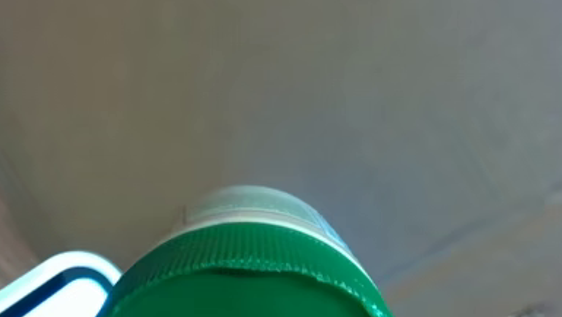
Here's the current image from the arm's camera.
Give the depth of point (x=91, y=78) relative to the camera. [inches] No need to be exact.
roughly 11 in
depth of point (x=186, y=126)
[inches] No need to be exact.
roughly 10 in
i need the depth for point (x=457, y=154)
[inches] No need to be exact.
roughly 8 in
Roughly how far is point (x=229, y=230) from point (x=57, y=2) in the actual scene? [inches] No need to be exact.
roughly 10 in
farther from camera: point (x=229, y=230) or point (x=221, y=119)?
point (x=221, y=119)
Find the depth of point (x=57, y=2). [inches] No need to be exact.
roughly 11 in
